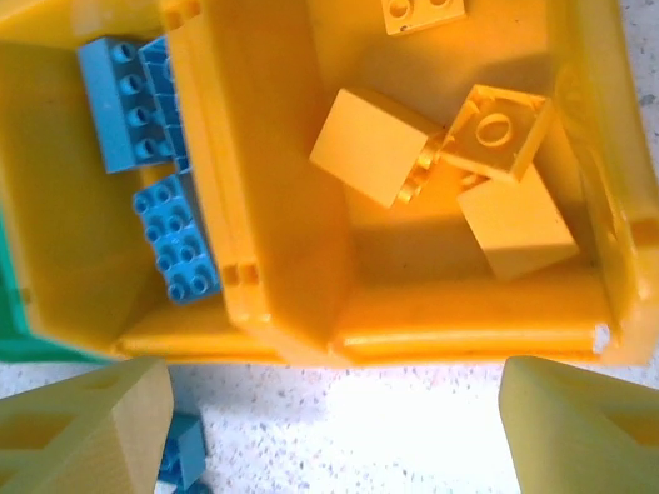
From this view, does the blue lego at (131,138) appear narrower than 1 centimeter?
no
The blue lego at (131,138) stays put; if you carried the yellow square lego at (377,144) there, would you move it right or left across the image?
left
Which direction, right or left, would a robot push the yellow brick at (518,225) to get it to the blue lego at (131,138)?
left
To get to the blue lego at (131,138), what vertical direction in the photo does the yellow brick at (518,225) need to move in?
up
